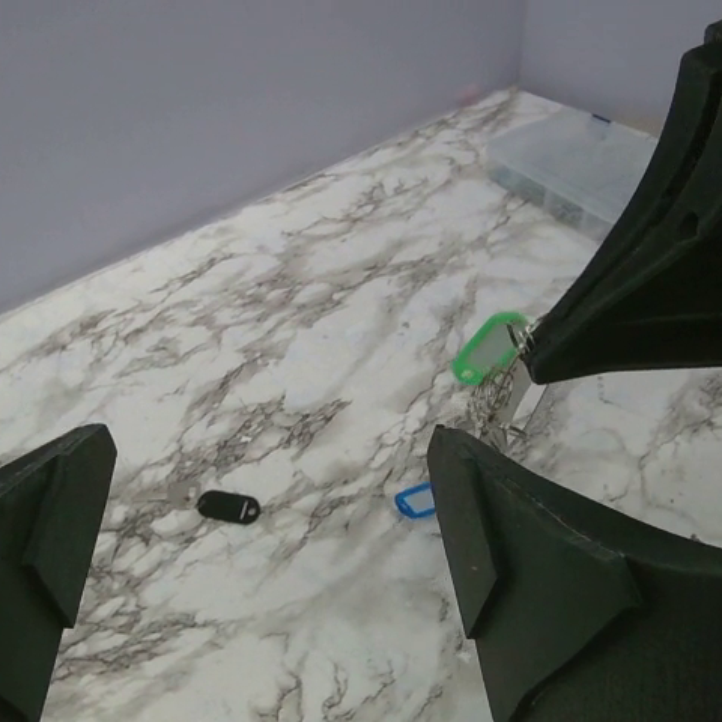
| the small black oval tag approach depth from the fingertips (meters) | 0.118 |
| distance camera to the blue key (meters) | 0.414 |
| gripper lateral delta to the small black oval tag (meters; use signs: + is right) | -0.043 |
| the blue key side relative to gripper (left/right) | right |
